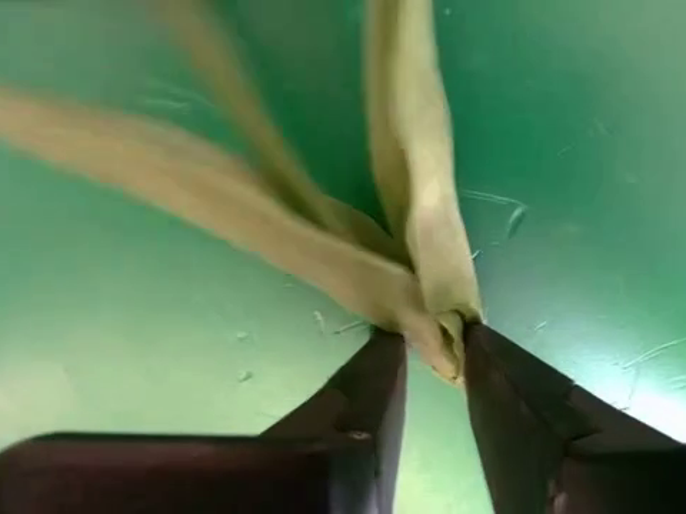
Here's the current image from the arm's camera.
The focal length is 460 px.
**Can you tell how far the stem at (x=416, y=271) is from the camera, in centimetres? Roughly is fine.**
Approximately 9 centimetres.

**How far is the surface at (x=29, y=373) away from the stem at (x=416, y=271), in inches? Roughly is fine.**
~4 inches

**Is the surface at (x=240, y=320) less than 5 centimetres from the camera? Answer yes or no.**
no

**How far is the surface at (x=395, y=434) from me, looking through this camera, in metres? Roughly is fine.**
I'd estimate 0.08 metres.

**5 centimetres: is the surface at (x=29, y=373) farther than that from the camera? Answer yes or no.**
yes

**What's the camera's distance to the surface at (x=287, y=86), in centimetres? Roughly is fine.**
Approximately 8 centimetres.

